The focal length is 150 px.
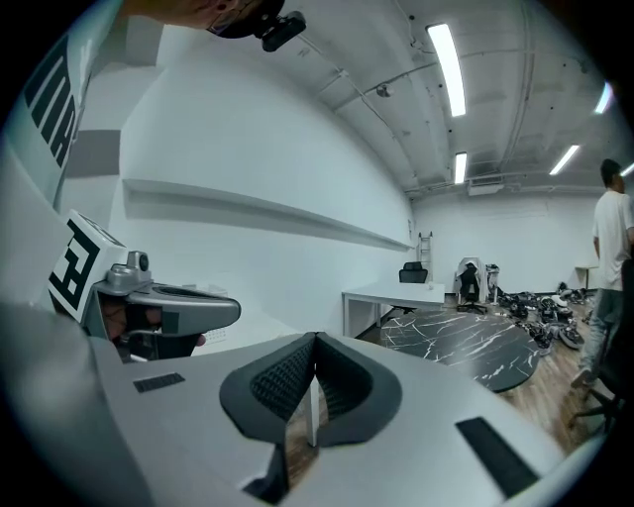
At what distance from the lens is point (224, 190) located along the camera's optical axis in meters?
0.68

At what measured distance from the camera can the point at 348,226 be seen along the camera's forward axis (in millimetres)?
1567

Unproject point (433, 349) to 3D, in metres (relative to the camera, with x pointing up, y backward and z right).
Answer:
(-0.382, -0.463, 0.469)

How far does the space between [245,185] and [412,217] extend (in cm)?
480.3

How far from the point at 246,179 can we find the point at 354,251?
4.656ft

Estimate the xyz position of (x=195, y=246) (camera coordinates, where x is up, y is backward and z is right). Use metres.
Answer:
(0.055, -0.685, -0.680)

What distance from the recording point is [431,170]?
113.20 inches

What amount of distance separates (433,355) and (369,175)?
230.7 cm

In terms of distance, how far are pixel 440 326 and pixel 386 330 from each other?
1.044ft

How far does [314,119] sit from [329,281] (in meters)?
1.71

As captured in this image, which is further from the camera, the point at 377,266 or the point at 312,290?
the point at 377,266

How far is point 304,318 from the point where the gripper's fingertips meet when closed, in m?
1.22

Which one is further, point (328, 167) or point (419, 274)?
point (419, 274)

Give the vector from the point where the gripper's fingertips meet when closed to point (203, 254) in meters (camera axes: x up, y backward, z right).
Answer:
(0.059, -0.609, -0.641)

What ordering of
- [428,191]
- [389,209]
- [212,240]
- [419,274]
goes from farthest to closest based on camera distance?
1. [428,191]
2. [389,209]
3. [419,274]
4. [212,240]

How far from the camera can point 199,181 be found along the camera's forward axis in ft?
1.92

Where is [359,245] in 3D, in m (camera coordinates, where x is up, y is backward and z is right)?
(0.144, -1.918, 0.526)

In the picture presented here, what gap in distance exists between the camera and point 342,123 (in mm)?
1622

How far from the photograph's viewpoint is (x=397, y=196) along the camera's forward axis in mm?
3110

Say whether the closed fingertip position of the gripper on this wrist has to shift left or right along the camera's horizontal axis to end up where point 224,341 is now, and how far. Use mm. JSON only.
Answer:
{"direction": "left", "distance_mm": 388}

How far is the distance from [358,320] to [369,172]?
84.58 inches

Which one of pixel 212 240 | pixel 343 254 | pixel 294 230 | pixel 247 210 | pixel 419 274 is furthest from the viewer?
pixel 419 274

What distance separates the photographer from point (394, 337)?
61.9 centimetres

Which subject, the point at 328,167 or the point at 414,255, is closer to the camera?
the point at 328,167

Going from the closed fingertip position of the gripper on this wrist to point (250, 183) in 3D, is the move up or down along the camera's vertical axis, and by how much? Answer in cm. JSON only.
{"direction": "up", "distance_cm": 48.1}

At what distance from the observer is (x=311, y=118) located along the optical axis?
120.1cm

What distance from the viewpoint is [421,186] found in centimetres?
334.1
